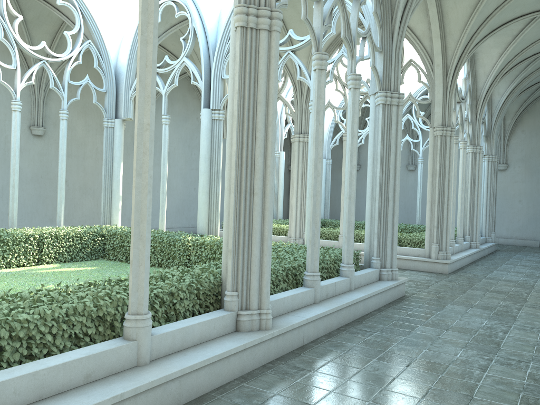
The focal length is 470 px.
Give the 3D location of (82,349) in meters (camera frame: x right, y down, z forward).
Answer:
(-1.54, 1.21, 3.83)

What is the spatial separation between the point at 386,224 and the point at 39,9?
41.9 ft

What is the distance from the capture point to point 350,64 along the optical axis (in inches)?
317

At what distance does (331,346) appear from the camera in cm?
604

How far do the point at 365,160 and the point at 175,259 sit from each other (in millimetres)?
18939

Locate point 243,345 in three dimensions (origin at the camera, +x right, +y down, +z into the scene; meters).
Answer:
(-0.27, 1.49, 4.88)

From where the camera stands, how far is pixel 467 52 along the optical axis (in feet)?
42.5

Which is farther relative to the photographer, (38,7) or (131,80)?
(38,7)

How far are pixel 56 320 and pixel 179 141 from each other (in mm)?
18763

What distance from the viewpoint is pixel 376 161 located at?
9284mm

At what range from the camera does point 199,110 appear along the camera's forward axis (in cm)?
2326

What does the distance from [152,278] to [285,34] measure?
439 inches

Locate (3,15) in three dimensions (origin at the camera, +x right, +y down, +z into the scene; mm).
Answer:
(-6406, -4514, 11260)

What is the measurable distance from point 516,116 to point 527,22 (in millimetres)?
9487

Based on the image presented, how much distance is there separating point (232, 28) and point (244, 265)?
2.83m

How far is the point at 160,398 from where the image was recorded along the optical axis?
13.0 feet

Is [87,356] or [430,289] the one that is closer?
[87,356]

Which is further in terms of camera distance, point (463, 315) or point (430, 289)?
point (430, 289)

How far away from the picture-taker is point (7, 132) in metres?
15.5

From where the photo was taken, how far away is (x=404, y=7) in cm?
923

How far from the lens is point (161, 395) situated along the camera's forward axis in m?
3.98

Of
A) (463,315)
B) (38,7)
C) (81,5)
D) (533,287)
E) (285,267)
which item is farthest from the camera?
(38,7)

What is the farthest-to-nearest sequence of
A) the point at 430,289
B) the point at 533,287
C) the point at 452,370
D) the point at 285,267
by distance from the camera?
the point at 533,287 → the point at 430,289 → the point at 285,267 → the point at 452,370
